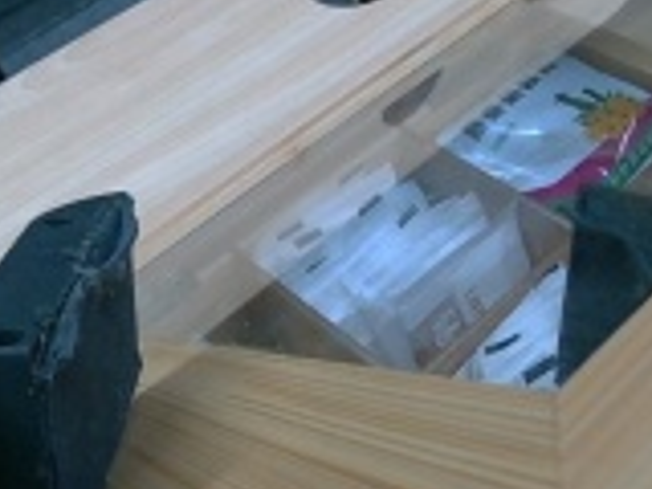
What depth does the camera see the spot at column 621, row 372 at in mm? Roughly 85 mm from the viewpoint.
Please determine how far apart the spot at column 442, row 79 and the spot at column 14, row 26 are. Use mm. 1615 mm or so.
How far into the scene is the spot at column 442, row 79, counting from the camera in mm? Close to 296 mm.
